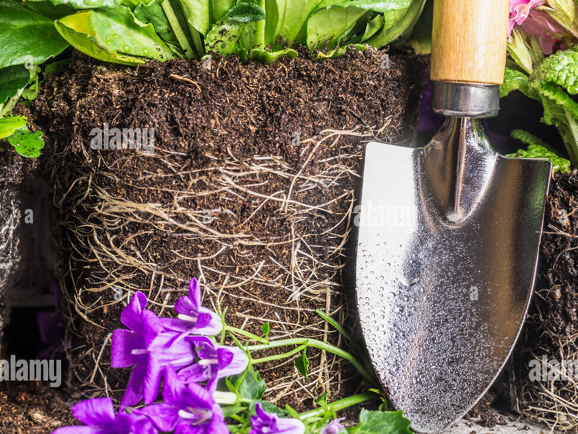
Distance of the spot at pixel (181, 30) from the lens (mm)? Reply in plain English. Along the camera's viewing axis, the spot at pixel (181, 30) is 453 millimeters out.
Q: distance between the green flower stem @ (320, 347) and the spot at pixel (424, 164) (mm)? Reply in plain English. A straight line from the green flower stem @ (320, 347) to the spot at pixel (424, 164) would be 89 millimeters long.
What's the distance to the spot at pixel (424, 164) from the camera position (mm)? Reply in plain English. From the look of it, the spot at pixel (424, 164) is 475 millimeters from the camera.
